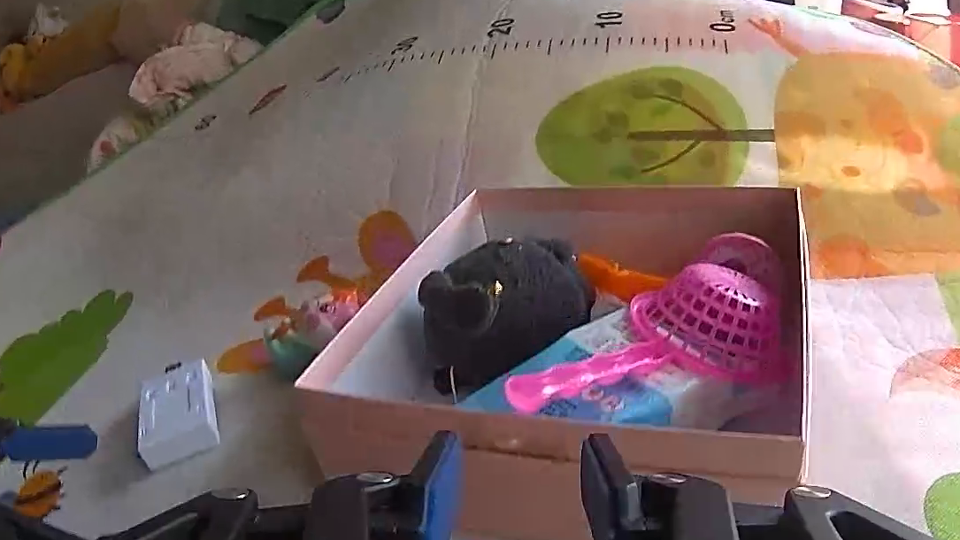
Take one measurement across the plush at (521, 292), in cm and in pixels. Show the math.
Actual size ~ 8.6 cm
Edge pixels: (425, 348), (577, 261)
Size in the image = sqrt((577 - 425)**2 + (348 - 261)**2) = 175 px
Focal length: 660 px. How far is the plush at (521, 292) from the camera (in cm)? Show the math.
Depth = focal length * actual size / size in the image = 660 * 8.6 / 175 = 32.4 cm
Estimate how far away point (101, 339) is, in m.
0.483
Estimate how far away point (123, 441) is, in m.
0.358
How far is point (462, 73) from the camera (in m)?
0.557
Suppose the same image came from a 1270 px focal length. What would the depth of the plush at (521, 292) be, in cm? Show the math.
Depth = focal length * actual size / size in the image = 1270 * 8.6 / 175 = 62.4 cm
